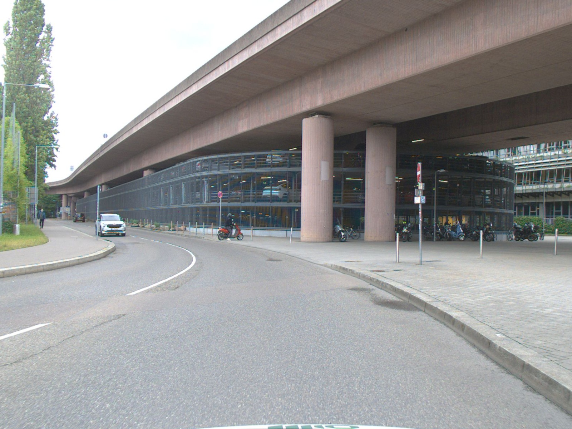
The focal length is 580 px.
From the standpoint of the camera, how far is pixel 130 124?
67197mm

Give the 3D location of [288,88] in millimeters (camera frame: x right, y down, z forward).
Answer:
(161, -8011, 38446)

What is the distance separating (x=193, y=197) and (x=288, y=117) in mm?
17016

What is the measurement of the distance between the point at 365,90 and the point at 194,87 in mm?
17793

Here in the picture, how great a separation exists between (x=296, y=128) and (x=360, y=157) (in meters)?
5.52

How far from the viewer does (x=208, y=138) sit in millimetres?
53478

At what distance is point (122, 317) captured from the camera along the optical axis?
28.0 feet

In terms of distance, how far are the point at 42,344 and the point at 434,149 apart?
4873 cm

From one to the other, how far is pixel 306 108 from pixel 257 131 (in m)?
8.81

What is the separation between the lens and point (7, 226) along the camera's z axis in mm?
33918

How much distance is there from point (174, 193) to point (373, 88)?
33.8 m

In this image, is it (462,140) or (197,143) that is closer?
(462,140)

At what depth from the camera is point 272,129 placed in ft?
141

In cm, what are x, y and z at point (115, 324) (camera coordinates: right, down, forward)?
(-234, 144, 792)

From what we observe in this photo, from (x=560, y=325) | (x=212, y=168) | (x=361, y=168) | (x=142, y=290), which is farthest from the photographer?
(x=212, y=168)

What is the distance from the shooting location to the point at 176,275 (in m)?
14.9

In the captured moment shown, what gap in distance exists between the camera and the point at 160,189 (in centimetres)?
6561

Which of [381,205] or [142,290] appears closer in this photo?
[142,290]

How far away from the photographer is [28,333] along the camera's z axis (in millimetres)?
7236

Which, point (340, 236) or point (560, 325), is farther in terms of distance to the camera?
point (340, 236)

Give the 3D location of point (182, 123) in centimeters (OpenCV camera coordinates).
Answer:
(-1011, -843, 5616)

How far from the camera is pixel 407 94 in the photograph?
98.7ft

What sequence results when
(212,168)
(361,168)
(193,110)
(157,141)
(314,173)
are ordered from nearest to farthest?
(314,173) → (361,168) → (193,110) → (212,168) → (157,141)
